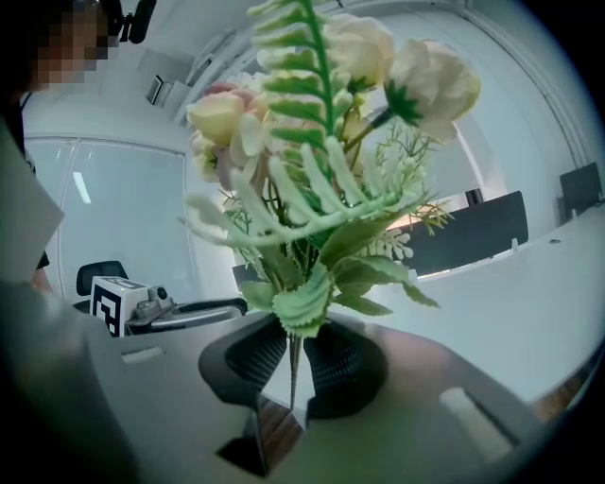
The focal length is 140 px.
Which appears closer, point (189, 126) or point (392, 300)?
point (392, 300)

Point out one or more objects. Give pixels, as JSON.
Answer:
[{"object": "bouquet", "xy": [321, 189]}]

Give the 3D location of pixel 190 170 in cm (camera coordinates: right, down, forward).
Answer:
(-119.6, -74.8, 121.0)

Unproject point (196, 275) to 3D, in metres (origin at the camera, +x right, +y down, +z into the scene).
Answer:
(-0.961, 0.322, 1.102)

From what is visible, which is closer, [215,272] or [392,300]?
[392,300]

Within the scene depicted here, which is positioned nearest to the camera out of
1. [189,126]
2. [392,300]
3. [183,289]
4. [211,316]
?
[211,316]

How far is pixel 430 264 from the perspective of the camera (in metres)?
0.47

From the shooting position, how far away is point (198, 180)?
127.9cm

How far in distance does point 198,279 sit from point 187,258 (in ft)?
0.69

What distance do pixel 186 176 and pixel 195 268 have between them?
96.1 cm

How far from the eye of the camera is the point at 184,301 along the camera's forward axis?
96.6cm

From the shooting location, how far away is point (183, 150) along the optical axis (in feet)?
3.78

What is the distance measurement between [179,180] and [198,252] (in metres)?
0.77

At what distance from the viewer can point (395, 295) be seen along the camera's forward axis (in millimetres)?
464

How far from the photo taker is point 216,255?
4.272ft

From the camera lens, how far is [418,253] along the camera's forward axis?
490 mm

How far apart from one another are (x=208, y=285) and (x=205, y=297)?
0.12 meters

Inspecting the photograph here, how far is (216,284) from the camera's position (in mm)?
1229
